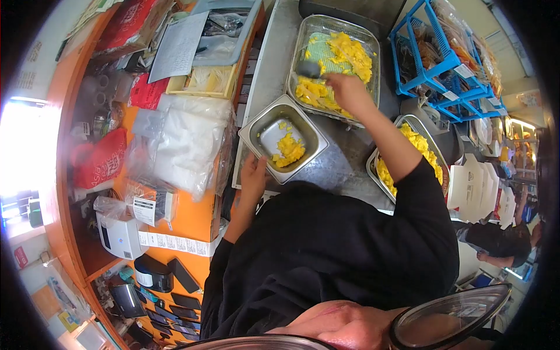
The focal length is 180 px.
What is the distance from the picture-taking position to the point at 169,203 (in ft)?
1.77

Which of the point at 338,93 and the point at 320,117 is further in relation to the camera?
the point at 320,117

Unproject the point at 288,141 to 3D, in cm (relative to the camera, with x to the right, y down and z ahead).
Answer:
(3.5, -9.2, 51.6)

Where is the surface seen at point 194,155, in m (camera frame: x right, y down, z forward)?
(-0.262, -0.058, 0.534)

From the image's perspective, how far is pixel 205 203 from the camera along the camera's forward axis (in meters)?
0.57

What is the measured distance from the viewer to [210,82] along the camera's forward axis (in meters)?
0.51

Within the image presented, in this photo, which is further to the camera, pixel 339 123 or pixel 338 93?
pixel 339 123

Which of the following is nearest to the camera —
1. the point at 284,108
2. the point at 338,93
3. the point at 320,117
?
the point at 338,93

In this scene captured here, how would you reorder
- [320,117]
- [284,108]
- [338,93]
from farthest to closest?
1. [320,117]
2. [284,108]
3. [338,93]

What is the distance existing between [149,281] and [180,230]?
0.33m

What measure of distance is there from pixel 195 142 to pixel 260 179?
0.28m

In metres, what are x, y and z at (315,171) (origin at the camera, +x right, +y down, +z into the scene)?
(0.120, -0.006, 0.539)

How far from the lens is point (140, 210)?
447 millimetres

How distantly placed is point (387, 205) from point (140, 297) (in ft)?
4.37

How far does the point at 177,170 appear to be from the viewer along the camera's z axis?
20.54 inches

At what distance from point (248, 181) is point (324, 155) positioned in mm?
259

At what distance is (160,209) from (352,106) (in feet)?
2.06

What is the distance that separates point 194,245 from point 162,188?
23.9cm

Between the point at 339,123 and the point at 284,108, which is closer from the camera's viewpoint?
the point at 284,108

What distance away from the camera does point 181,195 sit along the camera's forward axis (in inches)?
22.69

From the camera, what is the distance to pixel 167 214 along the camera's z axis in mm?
541

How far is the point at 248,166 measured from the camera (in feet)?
1.37

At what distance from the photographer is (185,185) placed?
20.44 inches
